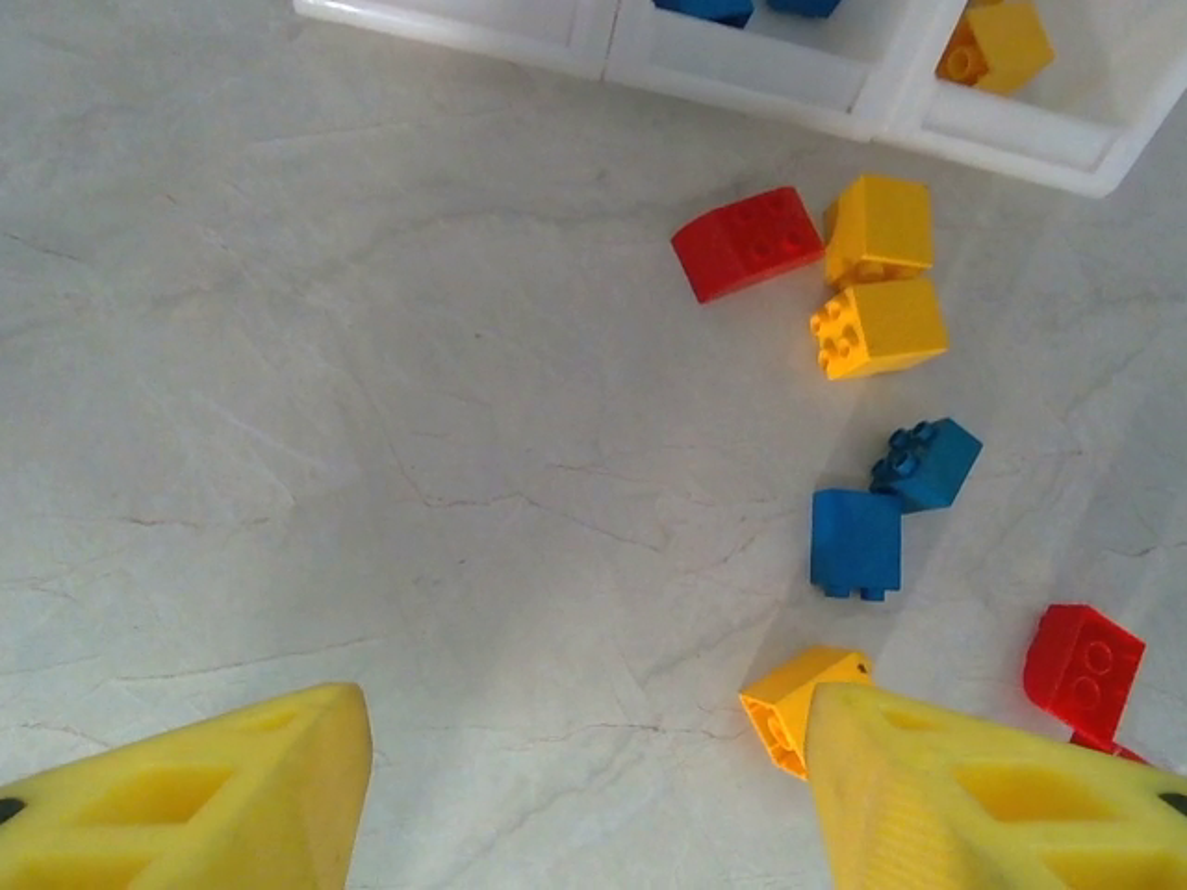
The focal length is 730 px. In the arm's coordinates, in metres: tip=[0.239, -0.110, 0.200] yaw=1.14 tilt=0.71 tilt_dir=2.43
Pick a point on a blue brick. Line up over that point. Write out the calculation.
Blue brick: at (855, 523)
Where the gripper would land: (472, 653)
Offset right in the picture ≈ 0.149 m
Offset up in the picture ≈ 0.047 m
Picture right, in the arm's axes = (cos(yaw), sin(yaw)) = (cos(1.14), sin(1.14)) = (0.418, 0.909)
Picture up, in the arm's axes = (-sin(yaw), cos(yaw)) = (-0.909, 0.418)
Move = offset right × picture right + offset up × picture up = 0.149 × (0.418, 0.909) + 0.047 × (-0.909, 0.418) = (0.020, 0.155) m
New position = tip + move = (0.239, -0.110) + (0.020, 0.155) = (0.259, 0.045) m
Length of the move = √(0.020² + 0.155²) = 0.156 m
Lined up to begin with (within 0.02 m)? 0.156 ≥ 0.02, so no
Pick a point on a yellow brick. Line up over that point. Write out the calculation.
Yellow brick: at (776, 703)
Where the gripper would land: (472, 653)
Offset right in the picture ≈ 0.104 m
Offset up in the picture ≈ -0.018 m
Picture right, in the arm's axes = (cos(yaw), sin(yaw)) = (cos(1.14), sin(1.14)) = (0.418, 0.909)
Picture up, in the arm's axes = (-sin(yaw), cos(yaw)) = (-0.909, 0.418)
Move = offset right × picture right + offset up × picture up = 0.104 × (0.418, 0.909) + (-0.018) × (-0.909, 0.418) = (0.060, 0.087) m
New position = tip + move = (0.239, -0.110) + (0.060, 0.087) = (0.299, -0.023) m
Length of the move = √(0.060² + 0.087²) = 0.106 m
Lined up to begin with (within 0.02 m)? 0.106 ≥ 0.02, so no
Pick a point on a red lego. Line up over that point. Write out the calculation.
Red lego: at (755, 240)
Where the gripper would land: (472, 653)
Offset right in the picture ≈ 0.109 m
Offset up in the picture ≈ 0.162 m
Picture right, in the arm's axes = (cos(yaw), sin(yaw)) = (cos(1.14), sin(1.14)) = (0.418, 0.909)
Picture up, in the arm's axes = (-sin(yaw), cos(yaw)) = (-0.909, 0.418)
Move = offset right × picture right + offset up × picture up = 0.109 × (0.418, 0.909) + 0.162 × (-0.909, 0.418) = (-0.102, 0.167) m
New position = tip + move = (0.239, -0.110) + (-0.102, 0.167) = (0.137, 0.057) m
Length of the move = √((-0.102)² + 0.167²) = 0.196 m
Lined up to begin with (within 0.02 m)? 0.196 ≥ 0.02, so no
